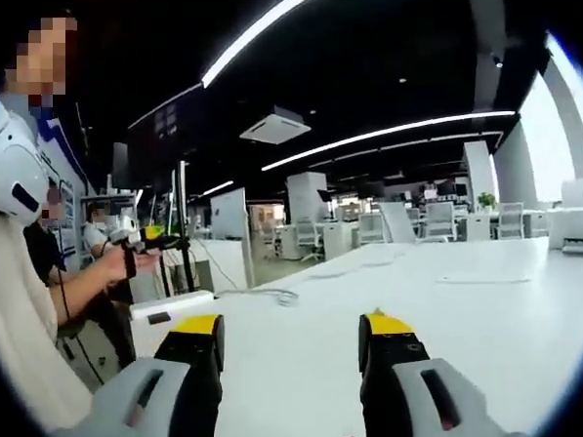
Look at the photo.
**Which is farther away in this picture, the point at x=293, y=205 or the point at x=265, y=389?**
the point at x=293, y=205

**Which is farther away in this picture, the point at x=242, y=278 or the point at x=224, y=386?**
the point at x=242, y=278

**Which is farther away in this picture, the point at x=448, y=260 or the point at x=241, y=69?**
the point at x=241, y=69

**How far does the camera sit from the point at x=138, y=305? [centimetres]**
36.8 cm

